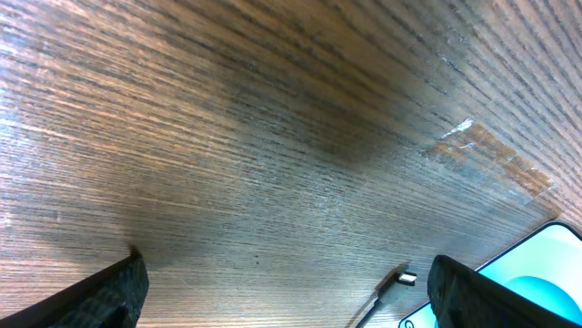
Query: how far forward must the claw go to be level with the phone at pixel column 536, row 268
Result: Roughly 0.057 m ahead of the tips.
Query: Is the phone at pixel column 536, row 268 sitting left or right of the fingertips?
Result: Right, no doubt.
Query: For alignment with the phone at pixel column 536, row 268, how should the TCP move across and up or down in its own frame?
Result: The gripper should go 0.145 m right and 0.057 m down.
